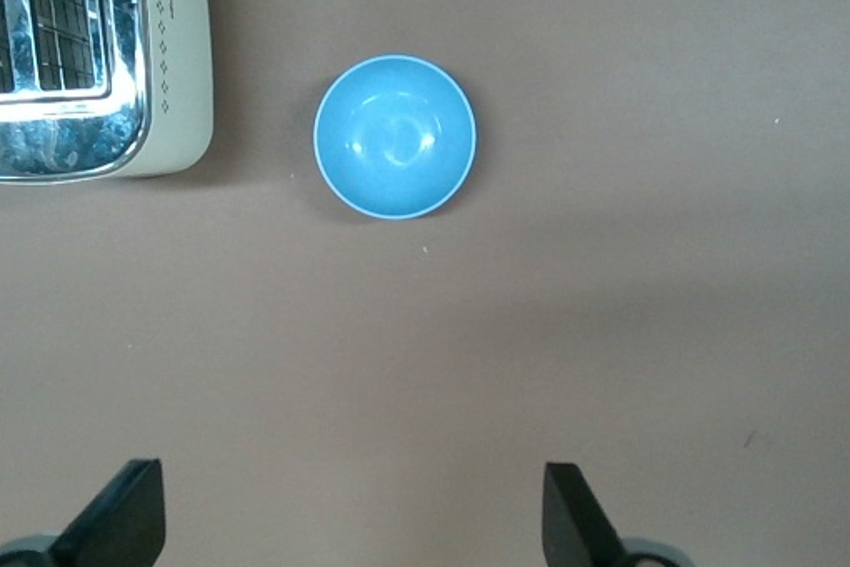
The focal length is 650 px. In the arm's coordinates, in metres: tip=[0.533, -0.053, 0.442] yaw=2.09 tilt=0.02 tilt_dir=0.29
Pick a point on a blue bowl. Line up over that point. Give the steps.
Blue bowl: at (397, 134)
Spot straight below the gripper: (385, 272)
Error right in the picture: about 0.014 m
Error up in the picture: about 0.126 m
Picture right, in the arm's axes = (cos(yaw), sin(yaw)) = (cos(2.09), sin(2.09)) = (-0.496, 0.868)
Picture up, in the arm's axes = (-sin(yaw), cos(yaw)) = (-0.868, -0.496)
Move = error right * picture right + error up * picture up = 0.014 * (-0.496, 0.868) + 0.126 * (-0.868, -0.496) = (-0.116, -0.050) m
Target = tip + move = (0.533, -0.053) + (-0.116, -0.050) = (0.417, -0.103) m
Length of the move = sqrt((-0.116)^2 + (-0.050)^2) = 0.126 m
Lined up to begin with (within 0.02 m)? 0.126 >= 0.02, so no
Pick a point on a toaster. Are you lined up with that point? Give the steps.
Toaster: at (47, 9)
Spot straight below the gripper: (385, 272)
Error right in the picture: about -0.217 m
Error up in the picture: about 0.201 m
Picture right, in the arm's axes = (cos(yaw), sin(yaw)) = (cos(2.09), sin(2.09)) = (-0.496, 0.868)
Picture up, in the arm's axes = (-sin(yaw), cos(yaw)) = (-0.868, -0.496)
Move = error right * picture right + error up * picture up = -0.217 * (-0.496, 0.868) + 0.201 * (-0.868, -0.496) = (-0.067, -0.288) m
Target = tip + move = (0.533, -0.053) + (-0.067, -0.288) = (0.466, -0.341) m
Length of the move = sqrt((-0.067)^2 + (-0.288)^2) = 0.296 m
Lined up (within 0.02 m)? 0.296 >= 0.02, so no
